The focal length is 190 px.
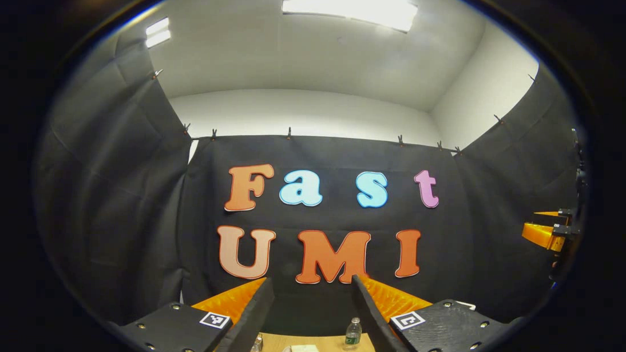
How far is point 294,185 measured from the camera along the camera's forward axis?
865 mm

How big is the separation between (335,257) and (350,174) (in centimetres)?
46.5

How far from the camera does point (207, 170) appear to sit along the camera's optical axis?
0.921m

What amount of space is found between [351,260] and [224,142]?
3.438ft

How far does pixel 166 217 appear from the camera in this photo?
64.3 cm

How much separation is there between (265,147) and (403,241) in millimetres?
931

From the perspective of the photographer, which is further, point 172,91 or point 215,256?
point 172,91

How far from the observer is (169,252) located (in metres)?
0.568

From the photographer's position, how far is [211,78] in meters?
1.926

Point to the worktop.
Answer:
(322, 344)

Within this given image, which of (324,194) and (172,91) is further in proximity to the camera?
(172,91)

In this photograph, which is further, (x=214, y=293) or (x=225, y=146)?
(x=225, y=146)

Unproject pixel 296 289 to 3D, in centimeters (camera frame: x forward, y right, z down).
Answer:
(61.7, -7.0, 54.0)

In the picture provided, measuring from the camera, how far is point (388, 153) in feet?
3.316

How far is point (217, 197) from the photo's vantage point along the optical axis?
0.825 metres

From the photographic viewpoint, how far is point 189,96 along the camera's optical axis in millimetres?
2088

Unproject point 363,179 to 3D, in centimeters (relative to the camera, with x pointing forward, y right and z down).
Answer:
(89.1, 25.3, 1.8)

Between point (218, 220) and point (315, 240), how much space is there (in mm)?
466
